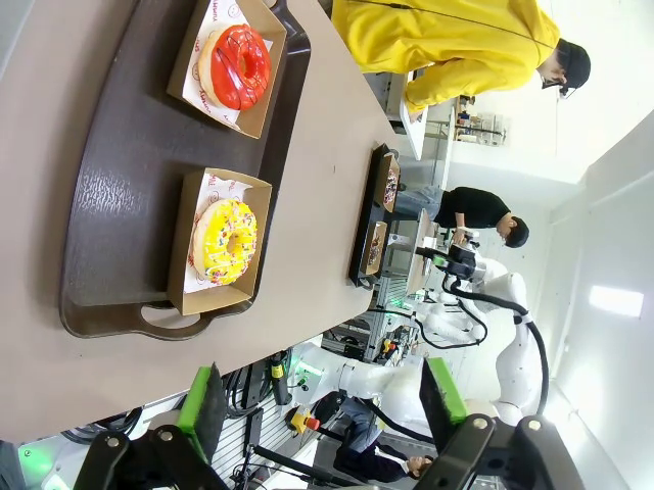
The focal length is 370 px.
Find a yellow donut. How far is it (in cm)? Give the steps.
Position in the image: (226, 230)
Edges: (224, 199), (224, 284)
Span in pixels = 284 - 199 = 85 px
Actual span ≈ 9.3 cm
Distance from the camera = focal length · actual span / span in pixels = 370 · 9.3 / 85 = 40.5 cm
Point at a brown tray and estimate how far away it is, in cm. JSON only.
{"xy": [148, 138], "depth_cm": 29.2}
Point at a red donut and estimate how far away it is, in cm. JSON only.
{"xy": [235, 58], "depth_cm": 31.7}
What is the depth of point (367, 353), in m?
2.730
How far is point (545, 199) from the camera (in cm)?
429.1
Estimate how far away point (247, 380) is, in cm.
85.8
